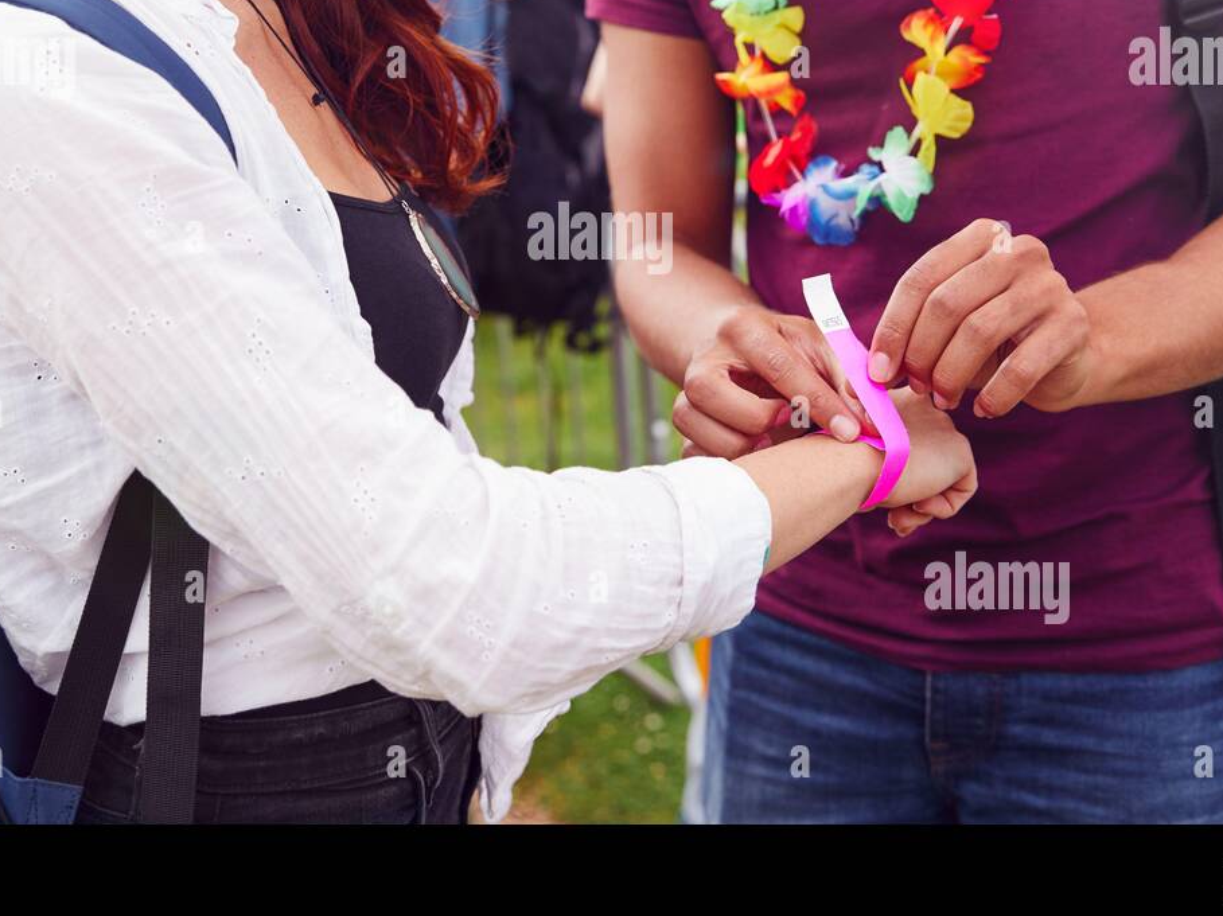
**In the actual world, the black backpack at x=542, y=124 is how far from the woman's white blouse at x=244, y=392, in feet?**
4.9

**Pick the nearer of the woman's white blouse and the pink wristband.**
woman's white blouse

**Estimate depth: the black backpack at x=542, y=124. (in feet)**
8.3

